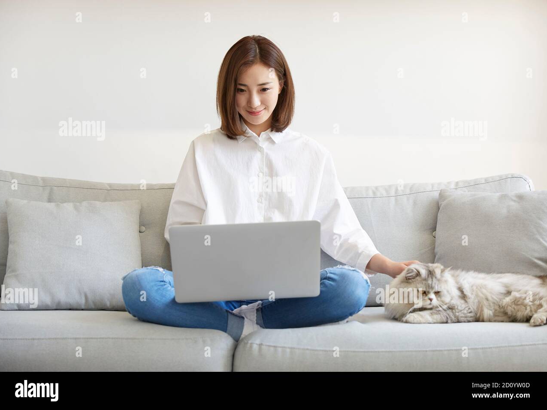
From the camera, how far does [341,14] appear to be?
2848mm

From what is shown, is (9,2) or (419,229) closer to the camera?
(419,229)

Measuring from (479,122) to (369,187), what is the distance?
96 cm

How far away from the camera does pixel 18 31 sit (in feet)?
9.01

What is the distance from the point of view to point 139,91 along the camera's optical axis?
9.06ft

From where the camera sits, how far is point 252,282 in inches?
54.5

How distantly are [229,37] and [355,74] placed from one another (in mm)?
702

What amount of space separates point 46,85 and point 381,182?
184 centimetres

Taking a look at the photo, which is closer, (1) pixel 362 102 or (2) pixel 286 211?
(2) pixel 286 211

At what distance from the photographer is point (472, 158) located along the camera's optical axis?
9.41 ft

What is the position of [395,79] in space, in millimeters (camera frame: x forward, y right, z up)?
(2849, 660, 680)

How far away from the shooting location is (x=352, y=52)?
9.32ft

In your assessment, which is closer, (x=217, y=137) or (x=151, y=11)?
(x=217, y=137)

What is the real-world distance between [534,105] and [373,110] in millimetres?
891

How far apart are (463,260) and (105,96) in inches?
76.0

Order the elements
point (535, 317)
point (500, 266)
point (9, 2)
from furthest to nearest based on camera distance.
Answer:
point (9, 2), point (500, 266), point (535, 317)

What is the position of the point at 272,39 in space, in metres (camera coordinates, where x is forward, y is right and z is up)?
(2.83, 0.00, 0.89)

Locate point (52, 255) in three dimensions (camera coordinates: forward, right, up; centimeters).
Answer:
(202, -85, -20)

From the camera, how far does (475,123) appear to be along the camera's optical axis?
2.87 metres

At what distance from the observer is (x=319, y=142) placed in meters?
2.83

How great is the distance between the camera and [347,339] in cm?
147

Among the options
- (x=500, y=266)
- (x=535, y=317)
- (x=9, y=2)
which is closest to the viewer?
(x=535, y=317)
